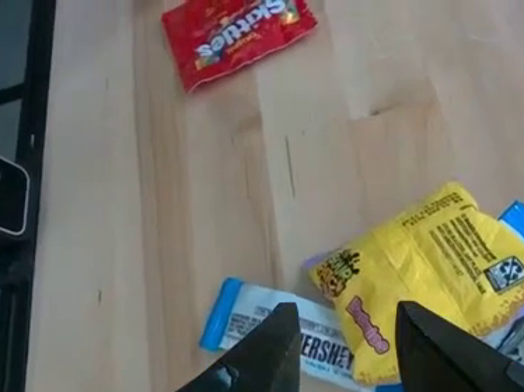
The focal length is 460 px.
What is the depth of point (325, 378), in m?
0.17
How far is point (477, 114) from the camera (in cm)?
21.4
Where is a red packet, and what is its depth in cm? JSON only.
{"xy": [223, 32], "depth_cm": 26.5}
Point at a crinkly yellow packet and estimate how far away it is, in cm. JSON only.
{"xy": [444, 258], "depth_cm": 16.4}
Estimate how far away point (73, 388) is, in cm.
21.8
